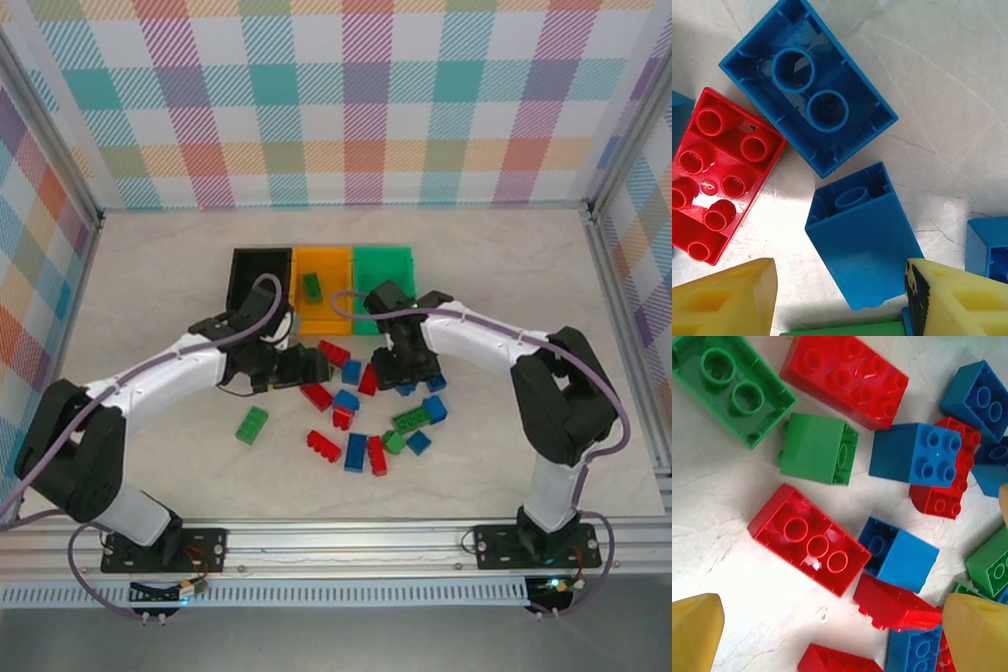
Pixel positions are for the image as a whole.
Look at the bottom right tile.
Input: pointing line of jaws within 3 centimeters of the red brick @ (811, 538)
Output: Yes.
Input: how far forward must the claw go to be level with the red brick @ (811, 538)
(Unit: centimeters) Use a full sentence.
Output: The red brick @ (811, 538) lies ahead of the gripper tips, along the gripper axis, by 5.3 centimeters.
